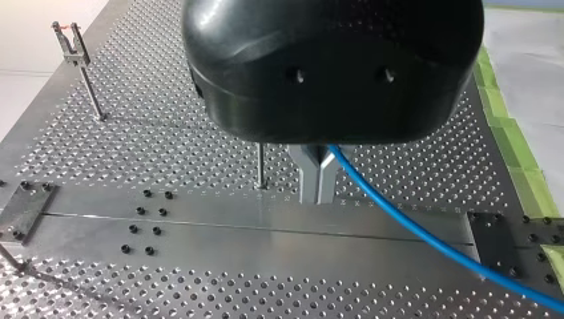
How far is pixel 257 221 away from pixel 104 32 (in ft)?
1.919

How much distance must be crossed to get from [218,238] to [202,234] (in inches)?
0.88

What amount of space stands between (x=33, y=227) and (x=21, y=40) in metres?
1.552

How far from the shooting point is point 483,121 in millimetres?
700

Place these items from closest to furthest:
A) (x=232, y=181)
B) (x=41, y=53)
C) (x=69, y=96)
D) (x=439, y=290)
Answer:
(x=439, y=290) < (x=232, y=181) < (x=69, y=96) < (x=41, y=53)

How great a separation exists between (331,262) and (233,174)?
0.198 meters

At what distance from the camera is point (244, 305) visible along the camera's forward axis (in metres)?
0.469

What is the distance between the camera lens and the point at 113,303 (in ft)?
1.531

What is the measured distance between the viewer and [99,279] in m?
0.485

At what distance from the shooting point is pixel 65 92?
0.719 meters

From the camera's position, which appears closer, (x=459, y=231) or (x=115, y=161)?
(x=459, y=231)

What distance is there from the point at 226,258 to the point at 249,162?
0.544 ft

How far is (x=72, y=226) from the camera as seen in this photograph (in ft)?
1.756

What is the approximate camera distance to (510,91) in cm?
76.3

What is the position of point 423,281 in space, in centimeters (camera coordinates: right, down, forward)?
(16.9, 13.8, 49.6)

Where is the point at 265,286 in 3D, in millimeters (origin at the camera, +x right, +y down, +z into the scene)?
(-24, 142, 489)

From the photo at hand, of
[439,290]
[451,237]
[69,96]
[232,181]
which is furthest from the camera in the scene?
[69,96]

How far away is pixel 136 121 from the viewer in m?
0.675

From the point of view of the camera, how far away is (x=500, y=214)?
1.847 feet

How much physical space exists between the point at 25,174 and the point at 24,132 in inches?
3.86

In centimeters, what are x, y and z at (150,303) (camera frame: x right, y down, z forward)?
(-15.5, 15.6, 46.8)

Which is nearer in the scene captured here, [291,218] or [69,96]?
[291,218]

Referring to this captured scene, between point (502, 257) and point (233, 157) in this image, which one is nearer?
point (502, 257)
